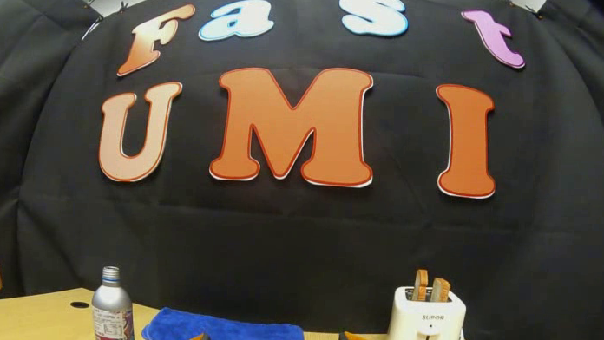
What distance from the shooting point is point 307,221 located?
0.586 metres

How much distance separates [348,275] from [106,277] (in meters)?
0.477

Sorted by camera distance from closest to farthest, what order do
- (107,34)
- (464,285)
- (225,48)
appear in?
(464,285)
(225,48)
(107,34)

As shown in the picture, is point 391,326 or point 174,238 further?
point 174,238

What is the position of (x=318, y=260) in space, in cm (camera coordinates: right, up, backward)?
(3.8, -22.1, -56.8)

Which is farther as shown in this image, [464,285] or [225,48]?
[225,48]

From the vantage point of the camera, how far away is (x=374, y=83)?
2.033 ft

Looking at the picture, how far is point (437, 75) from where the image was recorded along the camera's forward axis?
0.602 meters

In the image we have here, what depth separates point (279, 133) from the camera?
626 mm

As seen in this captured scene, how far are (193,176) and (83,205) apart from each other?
0.423 metres

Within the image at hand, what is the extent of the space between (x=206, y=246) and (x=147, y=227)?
184 millimetres

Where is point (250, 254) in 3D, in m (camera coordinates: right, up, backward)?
(-0.115, -0.215, -0.585)

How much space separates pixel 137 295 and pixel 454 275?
0.830m

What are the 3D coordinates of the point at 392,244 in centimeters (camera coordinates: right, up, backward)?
(20.1, -17.4, -55.7)

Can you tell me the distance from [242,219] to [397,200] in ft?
1.141

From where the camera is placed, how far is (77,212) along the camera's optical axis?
65.7cm

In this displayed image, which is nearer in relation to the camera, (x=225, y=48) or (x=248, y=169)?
(x=248, y=169)

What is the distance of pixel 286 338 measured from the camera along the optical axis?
18.32 inches

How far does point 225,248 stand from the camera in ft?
1.946

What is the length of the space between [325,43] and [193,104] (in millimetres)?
392

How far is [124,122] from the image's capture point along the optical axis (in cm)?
69.1

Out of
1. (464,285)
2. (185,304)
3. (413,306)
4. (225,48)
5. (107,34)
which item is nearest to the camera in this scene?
(413,306)

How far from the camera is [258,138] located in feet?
2.069
